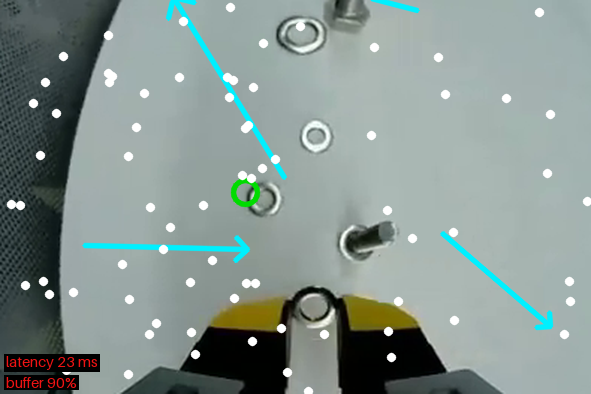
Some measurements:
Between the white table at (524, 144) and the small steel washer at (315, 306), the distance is 19.5 centimetres.
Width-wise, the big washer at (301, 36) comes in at 3.5 centimetres.
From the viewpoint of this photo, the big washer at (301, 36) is 21.7 centimetres away.
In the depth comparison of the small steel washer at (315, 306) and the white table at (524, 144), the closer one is the small steel washer.
